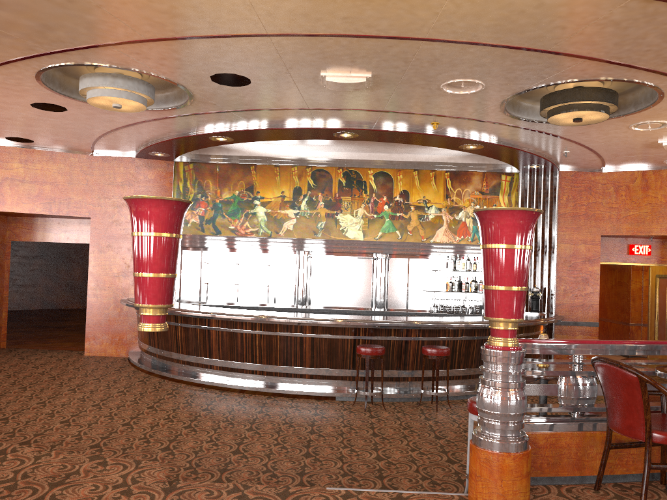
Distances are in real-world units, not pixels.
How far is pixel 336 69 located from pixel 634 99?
3548 millimetres

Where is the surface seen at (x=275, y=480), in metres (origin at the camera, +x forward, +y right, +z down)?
(4.51, -0.46, 1.74)

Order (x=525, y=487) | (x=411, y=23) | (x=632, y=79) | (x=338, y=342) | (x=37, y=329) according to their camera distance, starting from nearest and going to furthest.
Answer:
1. (x=525, y=487)
2. (x=411, y=23)
3. (x=632, y=79)
4. (x=338, y=342)
5. (x=37, y=329)

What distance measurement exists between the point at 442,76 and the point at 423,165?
4.74m

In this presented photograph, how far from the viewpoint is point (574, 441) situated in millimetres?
3540

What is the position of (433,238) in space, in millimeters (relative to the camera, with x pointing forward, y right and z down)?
(10441, 1807, -351)

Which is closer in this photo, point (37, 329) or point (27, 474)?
point (27, 474)

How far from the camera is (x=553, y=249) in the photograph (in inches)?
397

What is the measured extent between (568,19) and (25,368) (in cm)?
860

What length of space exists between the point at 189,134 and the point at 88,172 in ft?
9.57

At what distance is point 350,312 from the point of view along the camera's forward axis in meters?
10.2

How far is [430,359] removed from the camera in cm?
770

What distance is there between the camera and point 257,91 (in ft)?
20.9

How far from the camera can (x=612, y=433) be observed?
359cm

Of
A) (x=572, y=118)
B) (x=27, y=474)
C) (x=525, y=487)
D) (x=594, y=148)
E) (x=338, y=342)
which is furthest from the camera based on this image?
(x=594, y=148)

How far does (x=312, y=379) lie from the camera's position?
7.60 m

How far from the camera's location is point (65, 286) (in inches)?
822

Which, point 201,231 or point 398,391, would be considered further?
point 201,231

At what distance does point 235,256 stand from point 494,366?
26.4 feet

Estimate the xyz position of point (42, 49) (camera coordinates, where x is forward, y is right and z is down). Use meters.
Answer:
(5.36, -2.70, -1.93)

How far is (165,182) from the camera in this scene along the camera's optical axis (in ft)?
34.3

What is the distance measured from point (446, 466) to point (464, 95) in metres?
3.81

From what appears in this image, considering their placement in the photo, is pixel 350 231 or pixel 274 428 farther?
pixel 350 231
